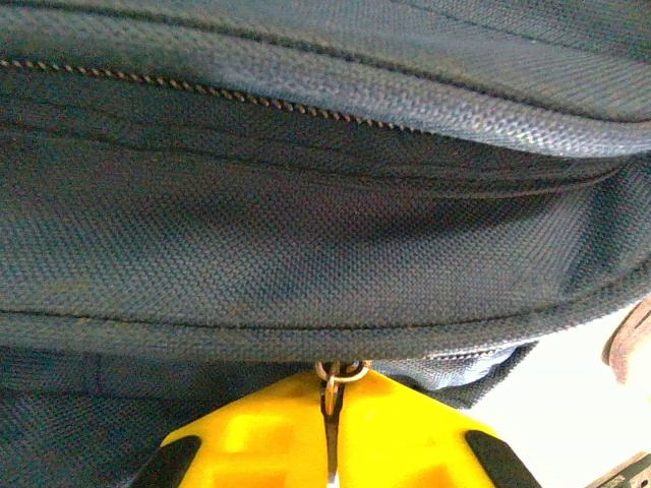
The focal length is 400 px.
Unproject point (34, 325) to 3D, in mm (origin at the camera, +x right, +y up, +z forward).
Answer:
(-45, -13, 61)

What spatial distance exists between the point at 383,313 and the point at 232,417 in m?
0.032

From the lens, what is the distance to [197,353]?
0.205 ft

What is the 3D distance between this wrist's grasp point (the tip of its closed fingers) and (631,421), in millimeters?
450

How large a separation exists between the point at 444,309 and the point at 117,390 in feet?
0.256

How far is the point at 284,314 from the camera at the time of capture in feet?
0.215

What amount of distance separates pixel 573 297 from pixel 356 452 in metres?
0.047

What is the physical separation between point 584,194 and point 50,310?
0.099m

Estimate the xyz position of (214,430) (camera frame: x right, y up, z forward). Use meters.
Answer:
(-0.018, -0.031, 0.065)

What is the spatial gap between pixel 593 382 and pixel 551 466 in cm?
8.6

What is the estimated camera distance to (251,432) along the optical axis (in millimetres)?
71

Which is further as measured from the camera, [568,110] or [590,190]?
[590,190]

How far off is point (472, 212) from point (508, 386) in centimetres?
26.9

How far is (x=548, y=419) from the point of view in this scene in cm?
32.4

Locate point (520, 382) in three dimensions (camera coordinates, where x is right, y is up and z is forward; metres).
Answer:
(0.149, -0.107, 0.304)

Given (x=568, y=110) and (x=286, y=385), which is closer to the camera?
(x=568, y=110)

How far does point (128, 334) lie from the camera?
62 mm

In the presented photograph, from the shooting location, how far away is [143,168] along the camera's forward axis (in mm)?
71

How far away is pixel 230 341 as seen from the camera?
0.208 ft

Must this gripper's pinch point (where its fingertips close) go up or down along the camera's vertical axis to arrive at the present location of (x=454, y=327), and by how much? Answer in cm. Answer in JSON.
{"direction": "up", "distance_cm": 2.0}

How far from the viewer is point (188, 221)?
0.230ft

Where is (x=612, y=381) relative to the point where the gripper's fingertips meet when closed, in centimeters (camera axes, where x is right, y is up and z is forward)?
(27.0, -9.6, 28.2)

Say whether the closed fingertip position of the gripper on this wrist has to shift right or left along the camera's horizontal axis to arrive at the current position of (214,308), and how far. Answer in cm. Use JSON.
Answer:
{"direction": "left", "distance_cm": 2.0}

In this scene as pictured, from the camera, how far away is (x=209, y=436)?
0.064 metres
